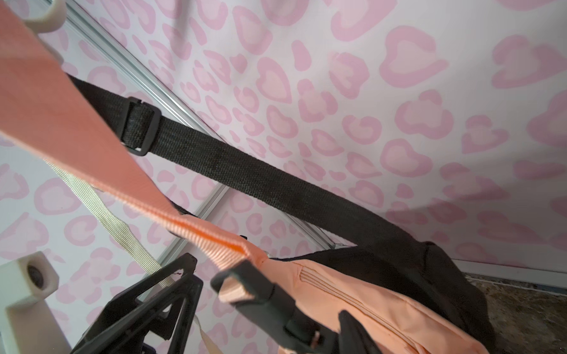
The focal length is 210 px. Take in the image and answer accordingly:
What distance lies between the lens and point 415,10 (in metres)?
0.20

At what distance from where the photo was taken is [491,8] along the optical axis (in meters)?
0.17

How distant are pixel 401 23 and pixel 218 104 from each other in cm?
38.2

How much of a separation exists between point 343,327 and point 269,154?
0.44 meters

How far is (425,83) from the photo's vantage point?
9.25 inches

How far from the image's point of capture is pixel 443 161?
0.900 feet

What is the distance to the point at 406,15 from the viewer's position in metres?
0.21

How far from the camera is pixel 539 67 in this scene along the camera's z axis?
0.558ft

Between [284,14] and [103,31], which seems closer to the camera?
[284,14]

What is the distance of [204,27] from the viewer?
1.195 ft

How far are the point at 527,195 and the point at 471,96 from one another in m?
0.14

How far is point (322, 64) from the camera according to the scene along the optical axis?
0.29 m

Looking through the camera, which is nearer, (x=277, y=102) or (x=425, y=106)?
(x=425, y=106)

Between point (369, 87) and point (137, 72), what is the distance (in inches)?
22.02

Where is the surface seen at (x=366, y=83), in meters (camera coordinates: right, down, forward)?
(0.107, -0.112, 0.274)

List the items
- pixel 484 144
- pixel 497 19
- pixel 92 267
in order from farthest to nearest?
pixel 92 267 > pixel 484 144 > pixel 497 19

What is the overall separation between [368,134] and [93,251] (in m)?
0.63

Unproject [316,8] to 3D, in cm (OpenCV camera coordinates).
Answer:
(3.9, -18.5, 25.3)

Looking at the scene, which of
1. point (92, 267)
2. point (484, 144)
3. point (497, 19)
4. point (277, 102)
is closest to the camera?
point (497, 19)

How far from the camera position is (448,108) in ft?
0.76

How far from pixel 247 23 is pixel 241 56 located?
56mm

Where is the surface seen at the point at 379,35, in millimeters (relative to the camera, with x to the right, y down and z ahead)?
(105, -143, 232)
